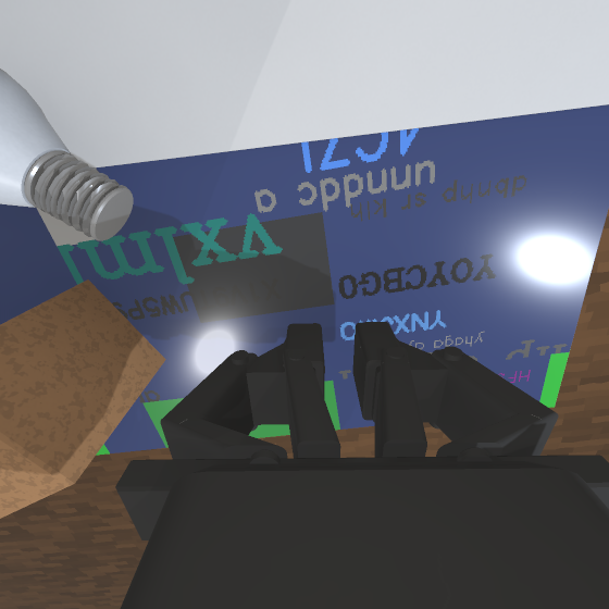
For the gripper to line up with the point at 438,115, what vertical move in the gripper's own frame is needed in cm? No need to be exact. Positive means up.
7
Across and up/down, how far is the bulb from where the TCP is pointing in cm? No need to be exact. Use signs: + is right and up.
(-7, 6)
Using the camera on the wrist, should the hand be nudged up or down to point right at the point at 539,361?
down
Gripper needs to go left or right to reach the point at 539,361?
right
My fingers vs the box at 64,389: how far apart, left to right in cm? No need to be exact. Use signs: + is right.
-8
